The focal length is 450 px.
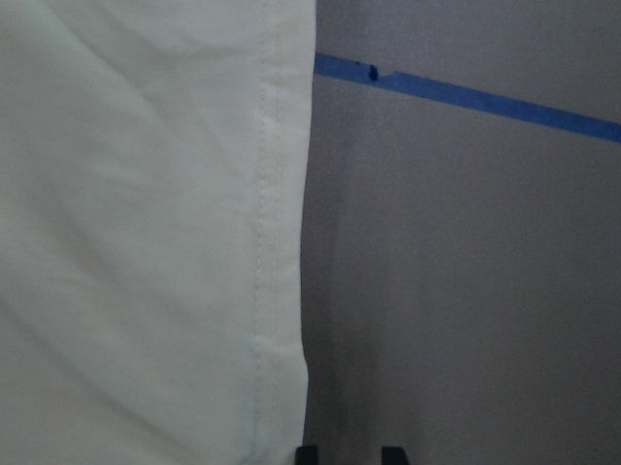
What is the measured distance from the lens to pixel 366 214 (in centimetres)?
18.6

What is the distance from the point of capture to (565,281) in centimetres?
19.9

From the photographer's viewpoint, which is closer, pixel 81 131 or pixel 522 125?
pixel 81 131

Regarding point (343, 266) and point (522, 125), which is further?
point (522, 125)

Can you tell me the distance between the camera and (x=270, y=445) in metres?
0.153

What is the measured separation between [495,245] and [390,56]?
0.096 m

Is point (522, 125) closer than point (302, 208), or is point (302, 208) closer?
point (302, 208)

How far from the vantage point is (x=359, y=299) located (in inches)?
7.02

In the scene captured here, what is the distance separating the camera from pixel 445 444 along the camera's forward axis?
0.174 meters

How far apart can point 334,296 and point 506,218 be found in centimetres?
8.7

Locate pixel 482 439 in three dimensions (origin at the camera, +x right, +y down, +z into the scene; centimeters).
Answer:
(6.8, 8.3, 17.8)

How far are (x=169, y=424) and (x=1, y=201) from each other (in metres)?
0.098

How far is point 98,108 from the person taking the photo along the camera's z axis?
16.8 centimetres

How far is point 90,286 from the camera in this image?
156 mm

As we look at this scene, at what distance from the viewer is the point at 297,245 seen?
0.560 feet

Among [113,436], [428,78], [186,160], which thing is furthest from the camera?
[428,78]

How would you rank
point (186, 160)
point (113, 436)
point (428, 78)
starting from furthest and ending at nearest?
point (428, 78) > point (186, 160) > point (113, 436)

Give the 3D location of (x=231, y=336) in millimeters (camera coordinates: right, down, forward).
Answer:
(-28, 37, 159)

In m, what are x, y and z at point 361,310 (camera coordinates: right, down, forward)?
(0.020, 0.032, 0.178)

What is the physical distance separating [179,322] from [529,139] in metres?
0.174

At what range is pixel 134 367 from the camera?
0.153m

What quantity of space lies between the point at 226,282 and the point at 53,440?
0.075 metres

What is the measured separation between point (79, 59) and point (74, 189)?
0.052 meters
